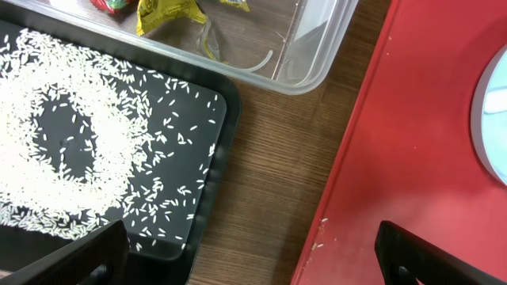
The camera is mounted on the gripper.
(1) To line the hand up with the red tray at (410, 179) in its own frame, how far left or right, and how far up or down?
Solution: Right 0.161 m, then down 0.076 m.
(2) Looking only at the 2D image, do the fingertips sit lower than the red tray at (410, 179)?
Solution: Yes.
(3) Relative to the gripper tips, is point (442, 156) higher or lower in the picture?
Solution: Higher.
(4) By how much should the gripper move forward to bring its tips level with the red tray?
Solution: About 0.149 m.
